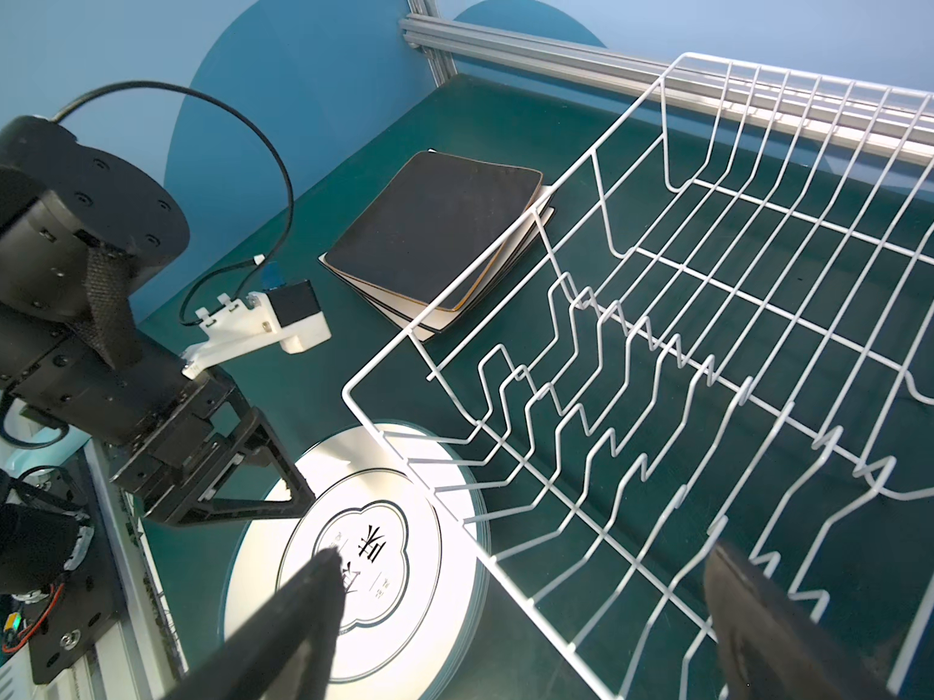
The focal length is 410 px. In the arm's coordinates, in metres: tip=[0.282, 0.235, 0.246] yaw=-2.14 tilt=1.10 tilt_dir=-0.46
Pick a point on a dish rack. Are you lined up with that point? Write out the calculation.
Dish rack: pixel (780, 356)
Going straight down, the gripper lands at: (577, 615)
Offset right in the picture: about 0.177 m
Offset up in the picture: about 0.159 m
Picture right, in the arm's axes = (cos(yaw), sin(yaw)) = (cos(-2.14), sin(-2.14)) = (-0.539, -0.842)
Picture up, in the arm's axes = (-sin(yaw), cos(yaw)) = (0.842, -0.539)
Move = offset right * picture right + offset up * picture up = 0.177 * (-0.539, -0.842) + 0.159 * (0.842, -0.539) = (0.038, -0.235) m
Target = tip + move = (0.282, 0.235) + (0.038, -0.235) = (0.320, 0.000) m
Length of the move = sqrt(0.038^2 + (-0.235)^2) = 0.238 m
Lined up (within 0.02 m)? 0.238 >= 0.02, so no
